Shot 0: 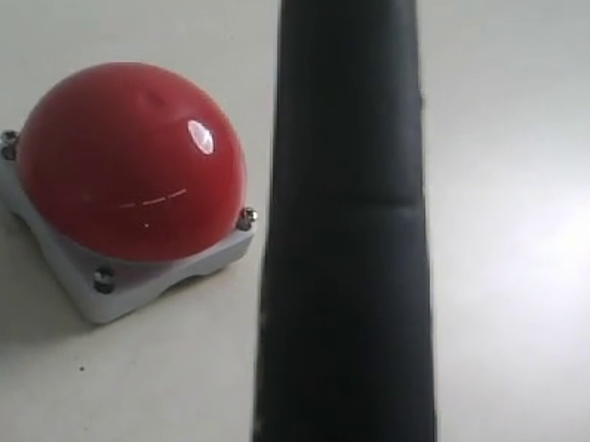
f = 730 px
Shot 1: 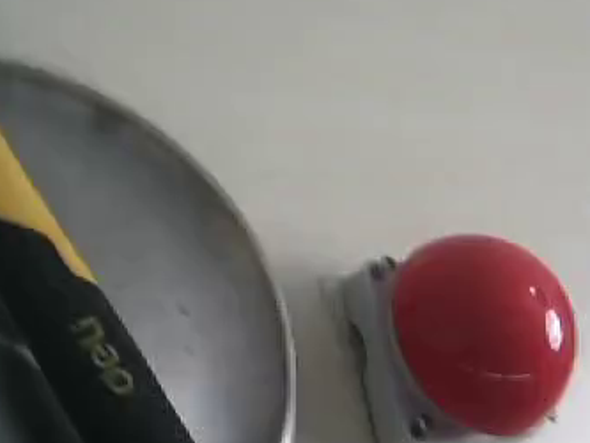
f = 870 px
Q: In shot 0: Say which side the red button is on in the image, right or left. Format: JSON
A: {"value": "left"}
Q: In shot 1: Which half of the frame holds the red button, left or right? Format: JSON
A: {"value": "right"}
